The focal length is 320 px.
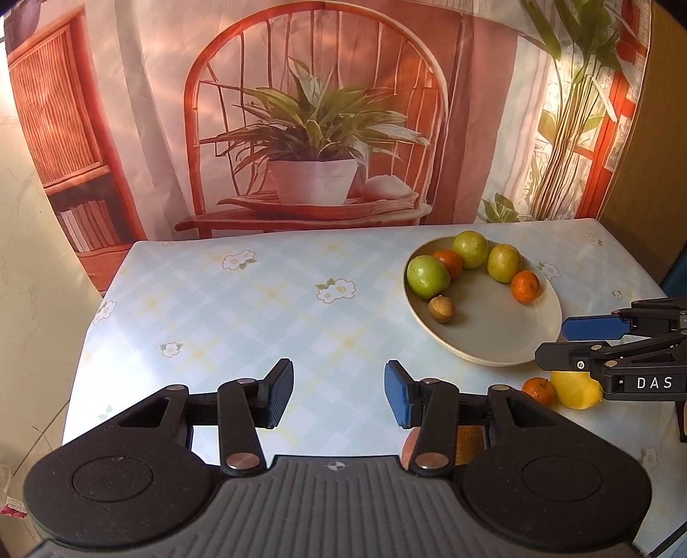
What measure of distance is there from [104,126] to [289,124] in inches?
11.91

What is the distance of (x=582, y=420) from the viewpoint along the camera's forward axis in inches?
9.23

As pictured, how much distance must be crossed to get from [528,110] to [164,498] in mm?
649

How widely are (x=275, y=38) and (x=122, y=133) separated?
0.273 metres

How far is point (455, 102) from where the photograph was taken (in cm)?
41.8

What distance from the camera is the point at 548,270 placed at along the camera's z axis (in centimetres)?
39.0

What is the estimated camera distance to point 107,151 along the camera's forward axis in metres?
0.387

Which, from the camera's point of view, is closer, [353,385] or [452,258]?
[353,385]

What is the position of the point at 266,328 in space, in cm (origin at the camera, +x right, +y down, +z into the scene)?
(-7.2, 4.0, 32.6)

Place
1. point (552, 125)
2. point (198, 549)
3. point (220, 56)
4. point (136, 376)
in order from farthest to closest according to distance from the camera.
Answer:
point (552, 125), point (220, 56), point (136, 376), point (198, 549)

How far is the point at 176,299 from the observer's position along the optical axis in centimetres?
35.4

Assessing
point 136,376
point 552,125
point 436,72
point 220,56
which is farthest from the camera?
point 552,125

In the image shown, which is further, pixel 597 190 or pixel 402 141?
pixel 597 190

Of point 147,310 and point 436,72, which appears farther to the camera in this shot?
point 436,72

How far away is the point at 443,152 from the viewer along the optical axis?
484mm

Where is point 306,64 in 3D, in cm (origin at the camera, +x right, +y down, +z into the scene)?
(-4.0, -30.8, 35.9)

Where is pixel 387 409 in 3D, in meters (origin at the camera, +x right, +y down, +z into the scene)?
(0.045, 0.104, 0.263)

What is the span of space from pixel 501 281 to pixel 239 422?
0.367 metres

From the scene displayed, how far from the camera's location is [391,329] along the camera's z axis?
32.5cm

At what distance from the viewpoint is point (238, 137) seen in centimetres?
42.9

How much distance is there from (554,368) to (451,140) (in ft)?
1.405

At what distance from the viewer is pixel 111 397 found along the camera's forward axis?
0.846ft

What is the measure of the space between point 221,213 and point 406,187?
32.6cm
